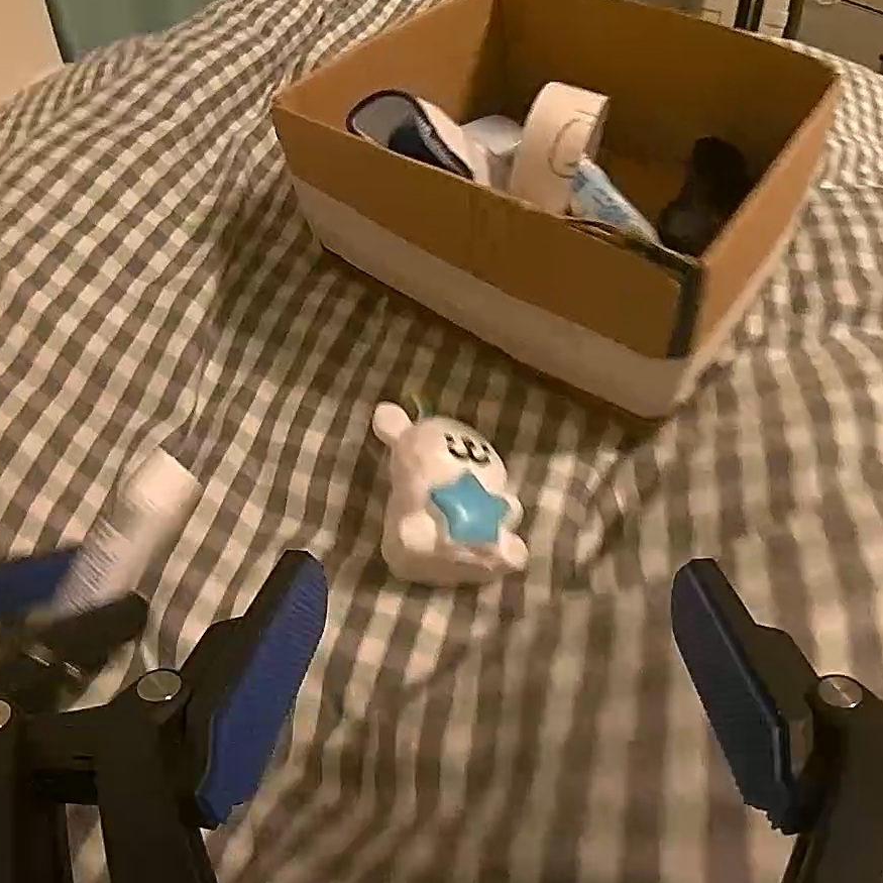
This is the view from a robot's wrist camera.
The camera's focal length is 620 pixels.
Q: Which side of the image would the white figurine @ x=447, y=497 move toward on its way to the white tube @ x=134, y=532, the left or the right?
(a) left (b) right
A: a
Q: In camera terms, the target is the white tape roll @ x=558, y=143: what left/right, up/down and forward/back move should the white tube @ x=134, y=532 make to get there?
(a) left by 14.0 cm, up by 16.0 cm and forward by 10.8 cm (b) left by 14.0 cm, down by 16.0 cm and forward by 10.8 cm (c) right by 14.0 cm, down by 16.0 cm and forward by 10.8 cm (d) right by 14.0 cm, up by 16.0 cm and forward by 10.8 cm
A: d
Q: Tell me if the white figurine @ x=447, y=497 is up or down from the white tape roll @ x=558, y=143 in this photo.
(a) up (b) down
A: b
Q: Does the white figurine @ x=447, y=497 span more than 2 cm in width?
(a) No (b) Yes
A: b
